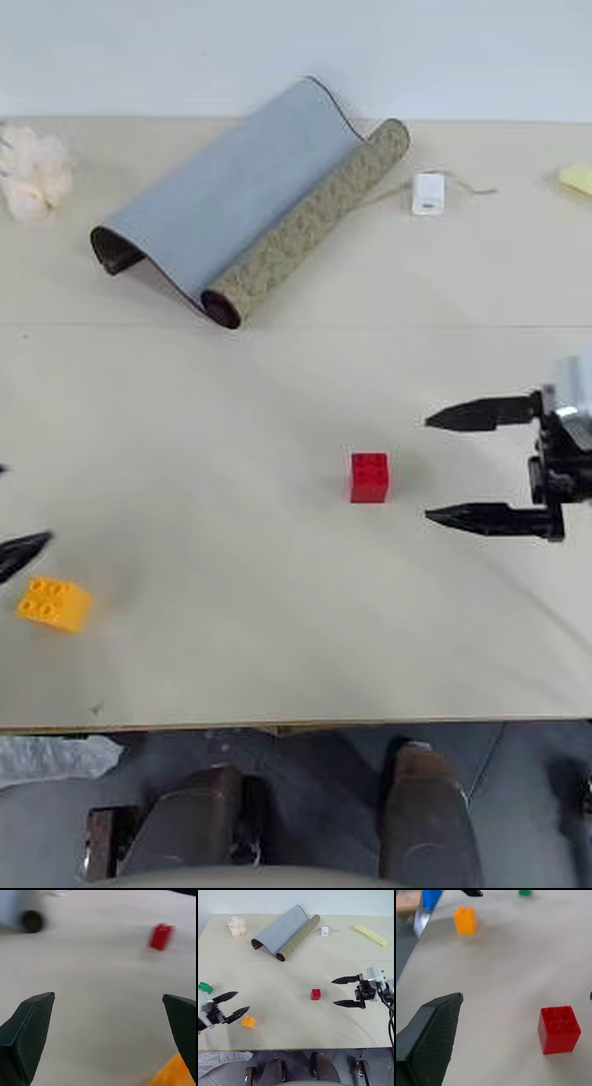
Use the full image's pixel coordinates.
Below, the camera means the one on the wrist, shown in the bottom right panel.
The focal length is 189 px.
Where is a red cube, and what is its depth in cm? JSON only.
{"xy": [559, 1028], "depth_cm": 16.9}
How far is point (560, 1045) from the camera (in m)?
0.178
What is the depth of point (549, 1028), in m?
0.169
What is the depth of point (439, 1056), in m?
0.071
